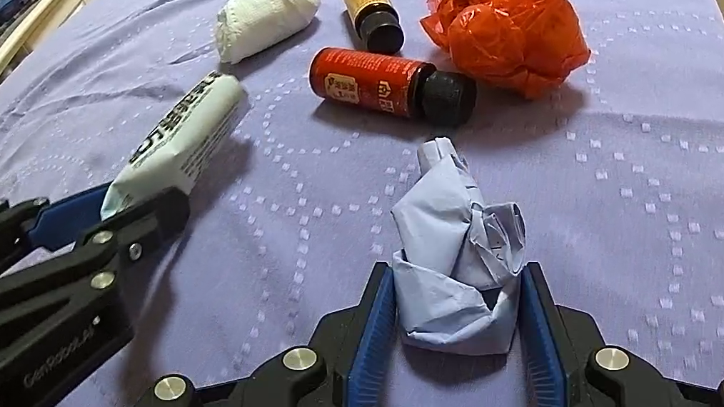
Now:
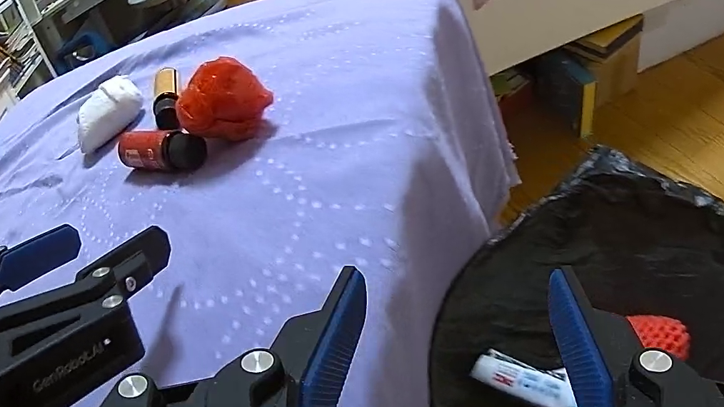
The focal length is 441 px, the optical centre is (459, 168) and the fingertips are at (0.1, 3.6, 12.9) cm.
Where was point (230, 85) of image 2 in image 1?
[555, 25]
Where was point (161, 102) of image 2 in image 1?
[373, 16]
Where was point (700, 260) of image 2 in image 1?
out of view
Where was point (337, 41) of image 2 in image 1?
out of view
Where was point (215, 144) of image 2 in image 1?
[490, 96]
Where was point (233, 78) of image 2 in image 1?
[558, 15]
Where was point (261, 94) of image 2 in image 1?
[583, 46]
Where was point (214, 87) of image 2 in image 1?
[535, 22]
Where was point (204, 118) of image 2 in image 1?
[508, 60]
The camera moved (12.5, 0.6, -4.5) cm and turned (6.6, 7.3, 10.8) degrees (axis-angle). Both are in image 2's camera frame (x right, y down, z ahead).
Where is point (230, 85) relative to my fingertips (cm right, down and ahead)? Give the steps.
Same point in image 1: (555, 25)
Lens distortion: too large to triangulate
Depth by eye ≈ 20.5 cm
Right of the camera ≈ -11.9 cm
Down from the camera ≈ -4.3 cm
Offset = (right, down, depth) - fingertips = (-11.9, -4.3, 20.5) - (0.1, 3.6, 12.9) = (-12.0, -7.9, 7.6) cm
Between the fingers? no
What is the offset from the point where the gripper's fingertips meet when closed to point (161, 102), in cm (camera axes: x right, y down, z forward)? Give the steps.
Same point in image 1: (373, 16)
Lens distortion: too large to triangulate
Depth by eye ≈ 24.8 cm
Right of the camera ≈ -20.3 cm
Down from the camera ≈ -4.5 cm
Offset = (right, down, depth) - fingertips = (-20.3, -4.5, 24.8) - (0.1, 3.6, 12.9) = (-20.4, -8.1, 11.9) cm
Between the fingers? no
